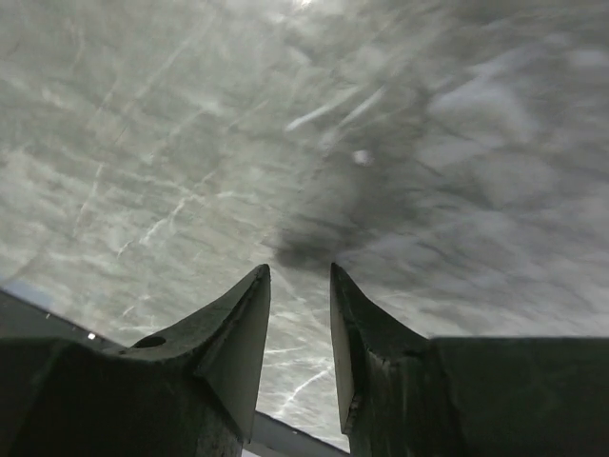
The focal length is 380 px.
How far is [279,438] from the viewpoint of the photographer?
12.83 inches

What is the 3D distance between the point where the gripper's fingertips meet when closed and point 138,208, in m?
0.07

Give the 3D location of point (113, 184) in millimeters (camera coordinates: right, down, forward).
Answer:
(-80, -17, 151)

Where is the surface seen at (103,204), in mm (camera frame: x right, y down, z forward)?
(-91, -10, 162)

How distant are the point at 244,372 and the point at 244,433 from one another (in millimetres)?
18

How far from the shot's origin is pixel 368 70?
0.306 feet

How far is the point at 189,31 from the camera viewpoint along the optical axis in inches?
3.85

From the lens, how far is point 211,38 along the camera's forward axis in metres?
0.10

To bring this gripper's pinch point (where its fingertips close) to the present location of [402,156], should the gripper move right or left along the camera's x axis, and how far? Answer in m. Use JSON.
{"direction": "right", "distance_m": 0.031}

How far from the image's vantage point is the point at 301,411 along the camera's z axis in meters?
0.28

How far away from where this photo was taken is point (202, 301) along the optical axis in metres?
0.20

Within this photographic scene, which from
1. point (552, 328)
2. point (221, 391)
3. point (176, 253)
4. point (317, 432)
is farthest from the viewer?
point (317, 432)

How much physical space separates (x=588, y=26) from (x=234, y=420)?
11.8cm

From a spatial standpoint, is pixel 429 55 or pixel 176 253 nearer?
pixel 429 55

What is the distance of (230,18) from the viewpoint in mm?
93

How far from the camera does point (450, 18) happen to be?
8.1 centimetres

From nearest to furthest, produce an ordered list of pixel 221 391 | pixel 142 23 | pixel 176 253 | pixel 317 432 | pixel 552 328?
pixel 221 391 < pixel 142 23 < pixel 552 328 < pixel 176 253 < pixel 317 432

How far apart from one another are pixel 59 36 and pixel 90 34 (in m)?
0.01

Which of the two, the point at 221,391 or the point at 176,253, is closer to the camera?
the point at 221,391

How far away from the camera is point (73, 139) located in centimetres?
13.8

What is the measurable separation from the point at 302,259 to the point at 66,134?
100mm

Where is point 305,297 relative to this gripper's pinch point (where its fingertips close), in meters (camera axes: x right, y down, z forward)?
(0.002, 0.014, 0.022)

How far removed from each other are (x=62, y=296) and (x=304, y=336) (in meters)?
0.17

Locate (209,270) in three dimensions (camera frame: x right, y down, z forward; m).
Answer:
(-0.048, 0.021, 0.177)

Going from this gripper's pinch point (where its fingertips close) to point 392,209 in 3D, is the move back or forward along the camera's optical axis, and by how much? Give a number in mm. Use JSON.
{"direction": "back", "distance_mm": 27}

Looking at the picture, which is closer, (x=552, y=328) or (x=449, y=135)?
(x=449, y=135)

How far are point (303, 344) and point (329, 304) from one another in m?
0.05
